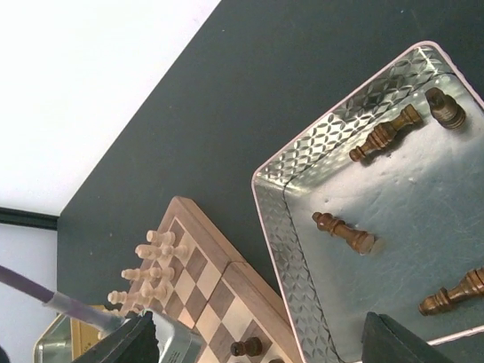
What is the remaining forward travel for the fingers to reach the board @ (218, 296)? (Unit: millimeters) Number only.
205

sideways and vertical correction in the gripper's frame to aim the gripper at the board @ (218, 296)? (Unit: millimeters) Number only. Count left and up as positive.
[37, -155]

